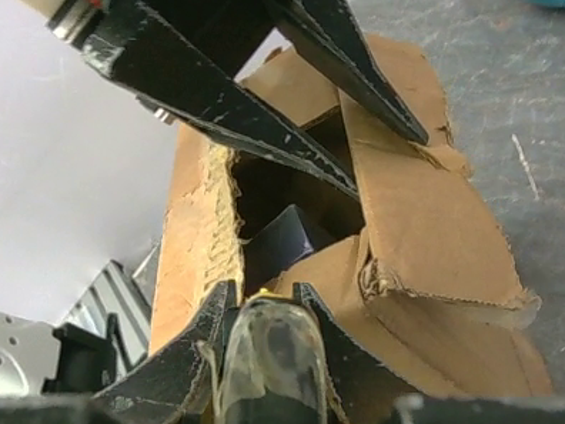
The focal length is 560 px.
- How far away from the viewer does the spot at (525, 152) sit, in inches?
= 16.7
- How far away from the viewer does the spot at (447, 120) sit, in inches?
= 9.4
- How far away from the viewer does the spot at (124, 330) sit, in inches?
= 25.6
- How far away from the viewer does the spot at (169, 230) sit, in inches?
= 10.4
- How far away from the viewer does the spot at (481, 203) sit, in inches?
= 8.0
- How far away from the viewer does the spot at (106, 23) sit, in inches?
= 5.6
